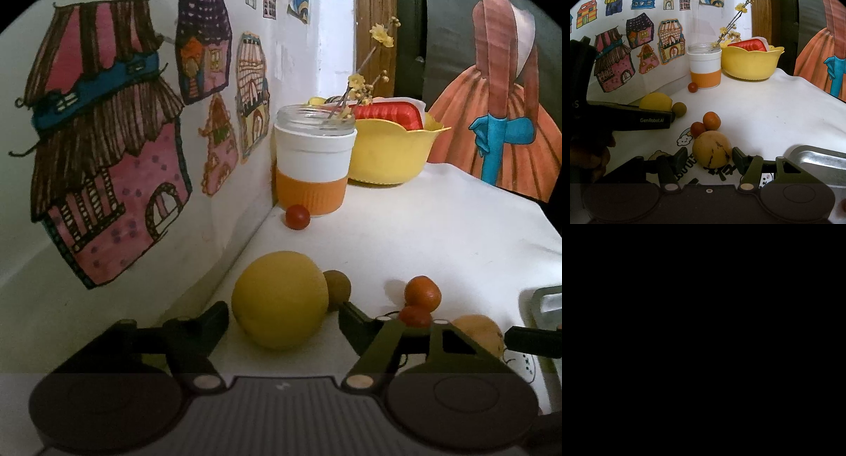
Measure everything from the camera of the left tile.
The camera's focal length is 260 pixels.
Prompt: Which lies at a shorter distance from the camera: the brown ball at 338,289 or the surface at 130,97? Answer in JSON.
Response: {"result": "surface at 130,97"}

Prompt: Which is more close to camera, the surface at 433,78 or the lemon at 280,299? Answer in JSON.
Response: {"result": "lemon at 280,299"}

Prompt: Estimate how far from the lens the surface at 289,79 is. Answer in cm. Answer in JSON.
Response: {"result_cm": 27.2}

Prompt: I'm trying to tell which is farther from the camera, the surface at 451,355 or the surface at 182,199. Answer in JSON.
Response: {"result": "surface at 182,199"}

Prompt: What's the distance from my viewpoint to the surface at 434,113? Answer in cm. Answer in JSON.
Response: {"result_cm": 56.3}

